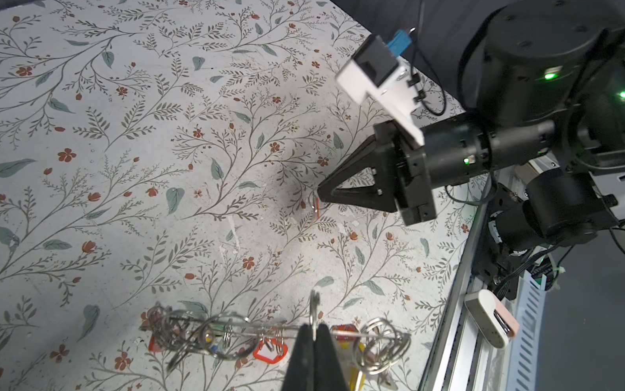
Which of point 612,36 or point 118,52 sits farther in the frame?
point 118,52

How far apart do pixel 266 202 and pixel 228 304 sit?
0.399 feet

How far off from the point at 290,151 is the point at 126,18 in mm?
330

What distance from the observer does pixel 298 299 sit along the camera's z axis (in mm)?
309

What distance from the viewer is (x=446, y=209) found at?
0.439m

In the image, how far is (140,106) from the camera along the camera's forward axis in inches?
13.98

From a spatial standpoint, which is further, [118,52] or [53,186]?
[118,52]

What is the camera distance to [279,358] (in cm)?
27.8

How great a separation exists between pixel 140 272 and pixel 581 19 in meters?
0.399

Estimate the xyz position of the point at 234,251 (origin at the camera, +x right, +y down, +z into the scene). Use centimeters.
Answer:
(-9.1, 6.0, 31.1)

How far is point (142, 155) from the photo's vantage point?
32.7cm

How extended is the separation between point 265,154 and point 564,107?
0.315 metres

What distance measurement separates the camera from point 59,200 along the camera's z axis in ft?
0.919

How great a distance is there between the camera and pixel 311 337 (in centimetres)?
8.6

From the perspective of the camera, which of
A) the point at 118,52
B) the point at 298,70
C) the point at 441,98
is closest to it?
the point at 118,52

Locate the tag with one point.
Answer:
(316, 203)

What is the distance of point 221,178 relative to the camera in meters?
0.346

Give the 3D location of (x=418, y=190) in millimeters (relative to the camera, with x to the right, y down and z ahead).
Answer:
(88, -4, 221)
